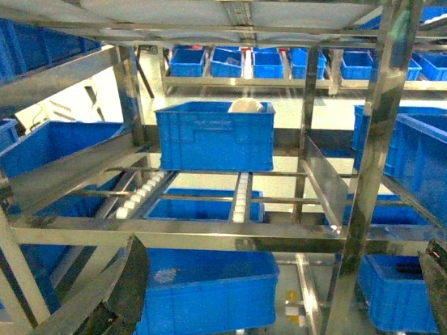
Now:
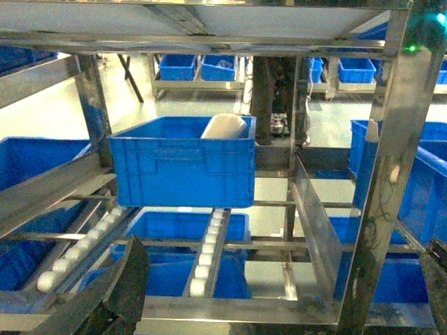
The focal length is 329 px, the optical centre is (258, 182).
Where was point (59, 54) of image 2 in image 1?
[104, 45]
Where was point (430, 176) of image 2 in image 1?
[417, 139]
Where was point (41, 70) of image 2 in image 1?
[93, 59]
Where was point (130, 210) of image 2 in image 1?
[171, 174]
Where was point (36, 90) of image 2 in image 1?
[89, 74]
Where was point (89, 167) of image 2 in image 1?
[124, 145]
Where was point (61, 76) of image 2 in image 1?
[107, 64]
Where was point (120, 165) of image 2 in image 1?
[164, 134]
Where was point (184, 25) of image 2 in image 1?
[236, 17]
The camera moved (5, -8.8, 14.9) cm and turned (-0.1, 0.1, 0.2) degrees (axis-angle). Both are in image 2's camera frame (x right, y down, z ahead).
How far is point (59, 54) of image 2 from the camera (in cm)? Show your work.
Same point in image 1: (104, 45)
Lens distortion: small
Corrected for the turn = (104, 45) rotated by (0.1, -0.1, -0.2) degrees = (103, 45)
Shift in x = 103 - 59 = 44 px
Pixels from centre = 103 - 258 = -155 px
Depth = (focal length · move right - pixels from centre · move ahead) / shift = (329 · 5 - (-155) · 14.9) / 44 = (1645 - (-2309.5)) / 44 = 3954.5 / 44 = 89.9 cm
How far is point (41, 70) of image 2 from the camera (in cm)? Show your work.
Same point in image 1: (93, 59)
Lens distortion: small
Corrected for the turn = (93, 59) rotated by (0.1, -0.1, -0.2) degrees = (92, 59)
Shift in x = 92 - 41 = 51 px
Pixels from centre = 92 - 258 = -166 px
Depth = (focal length · move right - pixels from centre · move ahead) / shift = (329 · 5 - (-166) · 14.9) / 51 = (1645 - (-2473.4)) / 51 = 4118.4 / 51 = 80.8 cm
